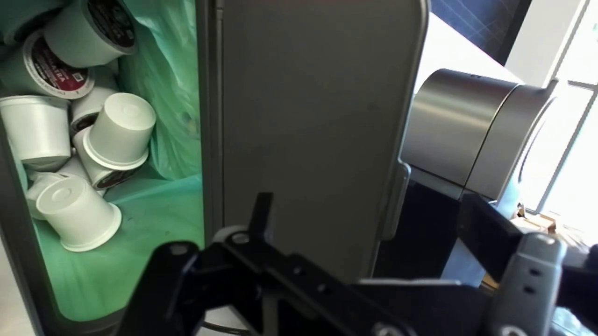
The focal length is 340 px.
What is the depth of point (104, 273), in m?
0.268
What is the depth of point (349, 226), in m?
0.198
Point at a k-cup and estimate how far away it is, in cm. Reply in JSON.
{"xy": [81, 216], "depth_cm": 26.9}
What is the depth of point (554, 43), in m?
2.947
